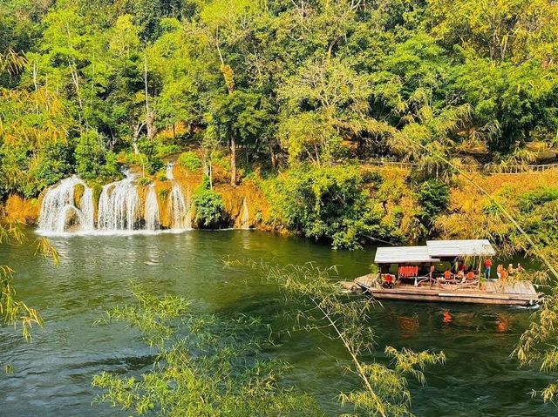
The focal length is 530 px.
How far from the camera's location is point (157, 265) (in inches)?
1168

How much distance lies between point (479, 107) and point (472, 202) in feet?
22.0

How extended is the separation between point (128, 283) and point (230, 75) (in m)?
20.9

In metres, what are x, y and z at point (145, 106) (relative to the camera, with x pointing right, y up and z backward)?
(-13.20, 10.06, -52.66)

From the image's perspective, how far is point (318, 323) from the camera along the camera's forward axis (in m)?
22.0

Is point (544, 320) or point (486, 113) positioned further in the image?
point (486, 113)

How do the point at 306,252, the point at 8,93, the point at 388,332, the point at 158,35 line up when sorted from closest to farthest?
the point at 8,93, the point at 388,332, the point at 306,252, the point at 158,35

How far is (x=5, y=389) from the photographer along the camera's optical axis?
16.8 m

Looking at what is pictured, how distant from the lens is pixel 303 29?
42844 mm

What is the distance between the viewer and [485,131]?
3903cm

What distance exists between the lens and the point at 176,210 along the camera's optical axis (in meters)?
40.2

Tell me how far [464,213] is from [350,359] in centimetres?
1874

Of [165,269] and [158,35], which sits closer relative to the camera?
[165,269]

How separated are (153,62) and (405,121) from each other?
2826 cm

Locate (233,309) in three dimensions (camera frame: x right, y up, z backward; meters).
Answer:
(-2.01, -4.44, -23.42)

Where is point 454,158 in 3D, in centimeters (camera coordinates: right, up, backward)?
(1238, 356, -3762)

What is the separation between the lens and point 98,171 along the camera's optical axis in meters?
42.8

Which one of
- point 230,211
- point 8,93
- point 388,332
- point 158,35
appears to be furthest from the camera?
point 158,35

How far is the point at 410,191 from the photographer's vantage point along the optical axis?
116ft

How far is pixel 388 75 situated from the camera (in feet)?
134

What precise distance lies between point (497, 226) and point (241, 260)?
19849 millimetres

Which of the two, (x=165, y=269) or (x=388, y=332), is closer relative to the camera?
(x=388, y=332)

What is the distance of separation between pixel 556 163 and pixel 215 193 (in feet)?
82.3
